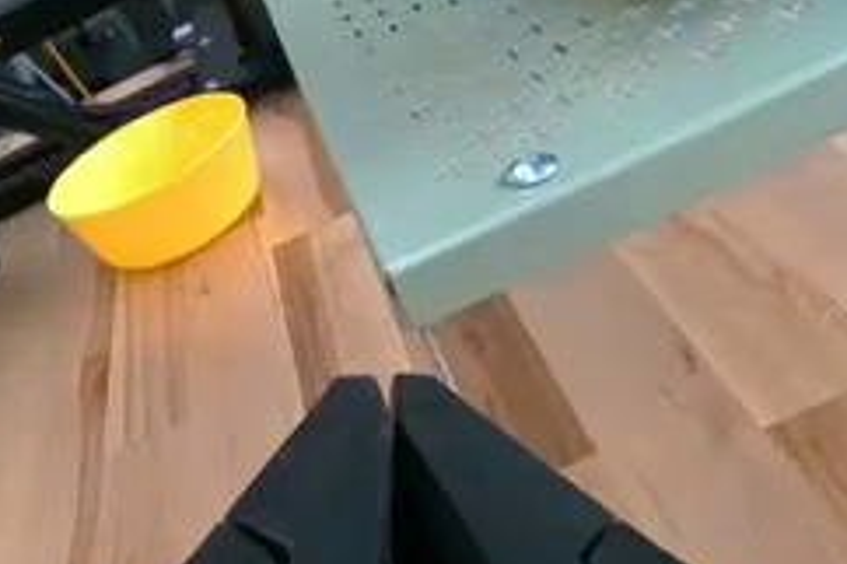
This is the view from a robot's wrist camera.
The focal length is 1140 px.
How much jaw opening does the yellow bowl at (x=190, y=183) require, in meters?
0.103 meters
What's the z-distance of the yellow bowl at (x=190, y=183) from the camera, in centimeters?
58.0 centimeters
